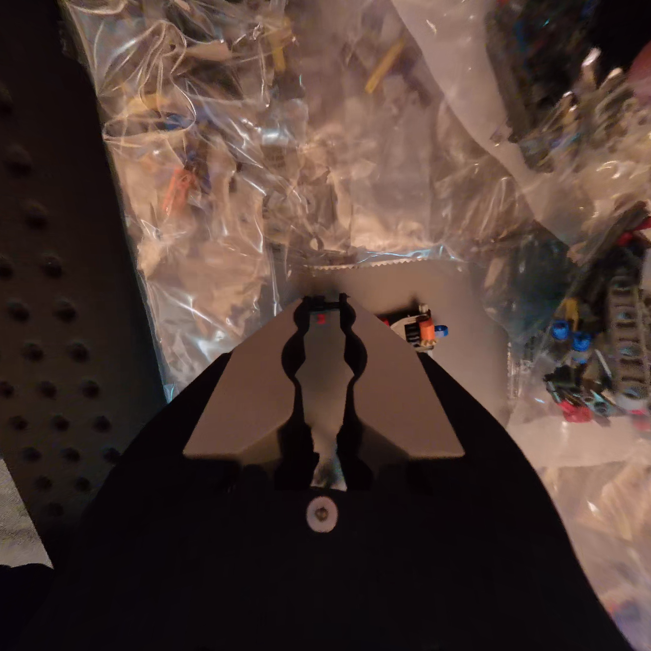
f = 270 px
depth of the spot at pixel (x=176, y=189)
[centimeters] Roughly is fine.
The depth is 13 cm.
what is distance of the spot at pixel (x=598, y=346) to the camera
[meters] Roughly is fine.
I'd say 0.11 m.
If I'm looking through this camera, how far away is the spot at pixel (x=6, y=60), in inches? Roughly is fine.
I'd estimate 4 in.
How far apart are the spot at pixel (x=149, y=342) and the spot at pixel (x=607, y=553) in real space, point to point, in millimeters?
Looks like 378 mm.
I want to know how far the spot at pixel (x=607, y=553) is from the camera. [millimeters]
It's roughly 221 mm from the lens.
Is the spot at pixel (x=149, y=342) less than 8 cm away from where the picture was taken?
no
